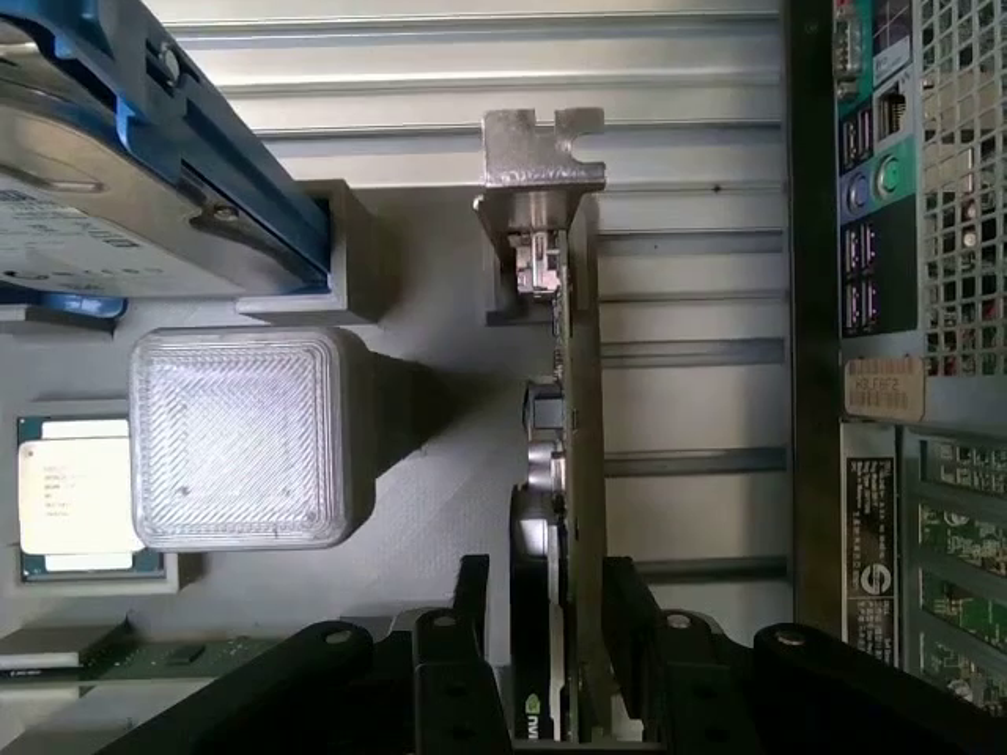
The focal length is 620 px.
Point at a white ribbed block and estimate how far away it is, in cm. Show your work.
Pixel: (238, 439)
Endpoints: (251, 328), (256, 550)
Span in pixels = √((256 − 251)² + (550 − 328)²) = 222 px
Real span ≈ 2.8 cm
Distance = focal length × real span ÷ span in pixels = 620 × 2.8 ÷ 222 = 7.8 cm
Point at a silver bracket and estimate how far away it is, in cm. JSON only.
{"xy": [538, 158], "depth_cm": 9.8}
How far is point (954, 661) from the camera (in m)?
0.178
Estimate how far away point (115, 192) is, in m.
0.111
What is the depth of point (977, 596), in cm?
17.0
